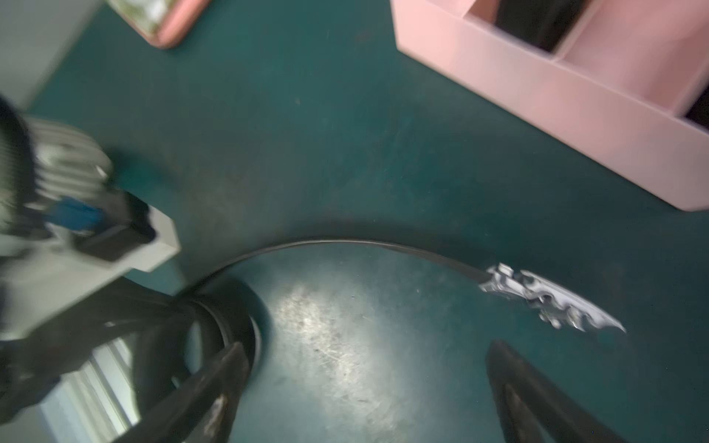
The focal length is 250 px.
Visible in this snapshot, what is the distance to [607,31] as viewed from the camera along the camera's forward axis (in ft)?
0.73

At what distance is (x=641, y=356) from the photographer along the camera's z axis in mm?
189

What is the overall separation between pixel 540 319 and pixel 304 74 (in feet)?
1.09

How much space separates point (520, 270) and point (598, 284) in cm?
5.7

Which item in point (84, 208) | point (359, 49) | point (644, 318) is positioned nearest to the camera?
point (84, 208)

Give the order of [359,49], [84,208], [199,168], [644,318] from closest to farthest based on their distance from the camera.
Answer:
1. [84,208]
2. [644,318]
3. [359,49]
4. [199,168]

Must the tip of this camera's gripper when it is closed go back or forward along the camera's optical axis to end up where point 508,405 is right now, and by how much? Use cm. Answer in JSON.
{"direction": "back", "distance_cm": 1.9}

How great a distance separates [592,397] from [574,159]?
18.1cm

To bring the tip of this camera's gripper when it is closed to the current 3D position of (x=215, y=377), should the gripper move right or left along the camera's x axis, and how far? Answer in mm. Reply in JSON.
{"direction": "left", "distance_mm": 46}

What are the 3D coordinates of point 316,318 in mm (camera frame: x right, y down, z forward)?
(-40, 92, 248)

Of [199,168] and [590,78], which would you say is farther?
[199,168]

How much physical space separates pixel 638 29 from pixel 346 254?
1.045 feet

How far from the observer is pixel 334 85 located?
0.926 feet

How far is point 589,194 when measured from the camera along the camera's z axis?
21.3cm

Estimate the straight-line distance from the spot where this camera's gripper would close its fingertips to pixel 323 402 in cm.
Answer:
18.2

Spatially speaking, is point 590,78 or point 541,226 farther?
point 541,226

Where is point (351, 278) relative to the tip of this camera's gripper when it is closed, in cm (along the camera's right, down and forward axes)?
(-0.5, 0.4, 15.1)

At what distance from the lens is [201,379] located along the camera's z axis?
0.251 feet

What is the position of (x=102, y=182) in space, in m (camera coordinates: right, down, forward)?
(-0.330, -0.044, 0.322)

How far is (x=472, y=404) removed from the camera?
0.686 feet

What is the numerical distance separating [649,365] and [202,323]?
376 mm

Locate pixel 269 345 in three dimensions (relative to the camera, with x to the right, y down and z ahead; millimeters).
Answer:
(-89, 121, 254)

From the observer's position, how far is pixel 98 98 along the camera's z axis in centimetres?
36.9

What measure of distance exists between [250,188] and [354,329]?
185 millimetres

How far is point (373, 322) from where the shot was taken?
0.773 ft

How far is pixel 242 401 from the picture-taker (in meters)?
0.25

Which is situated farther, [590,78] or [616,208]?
[616,208]
